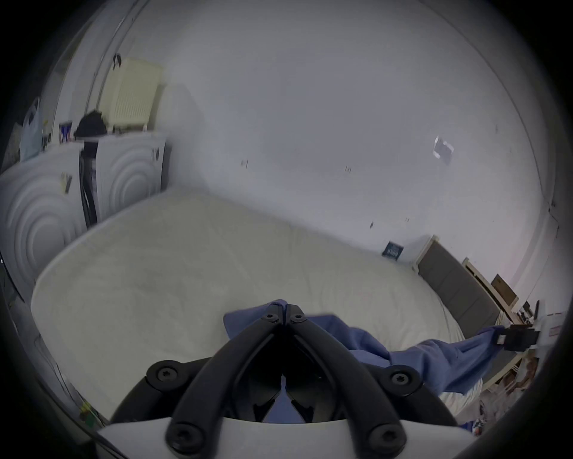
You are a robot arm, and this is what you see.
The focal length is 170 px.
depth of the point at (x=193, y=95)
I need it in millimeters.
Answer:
826 mm
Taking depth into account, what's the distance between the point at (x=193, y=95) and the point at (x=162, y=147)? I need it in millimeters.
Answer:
432 mm
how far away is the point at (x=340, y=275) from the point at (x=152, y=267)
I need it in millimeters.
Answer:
763 mm
